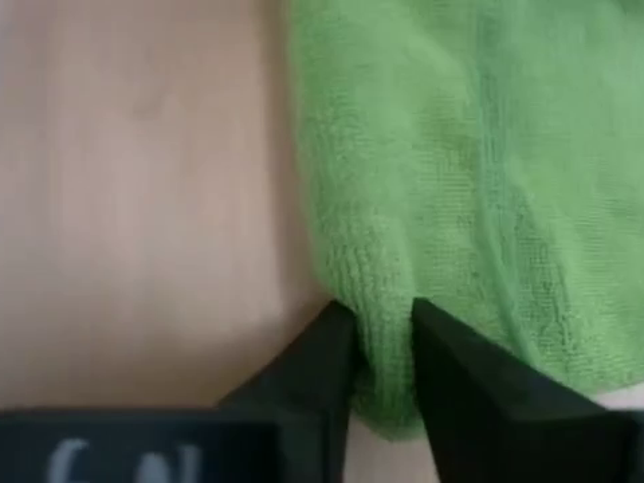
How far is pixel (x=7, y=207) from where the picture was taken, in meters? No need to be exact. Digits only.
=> 0.09
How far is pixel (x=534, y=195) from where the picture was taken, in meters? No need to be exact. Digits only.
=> 0.13
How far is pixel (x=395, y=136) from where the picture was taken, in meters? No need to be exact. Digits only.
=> 0.11
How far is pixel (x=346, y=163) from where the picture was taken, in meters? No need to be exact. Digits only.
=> 0.11
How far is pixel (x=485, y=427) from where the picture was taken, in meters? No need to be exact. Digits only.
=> 0.06
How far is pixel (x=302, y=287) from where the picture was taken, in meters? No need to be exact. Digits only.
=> 0.11
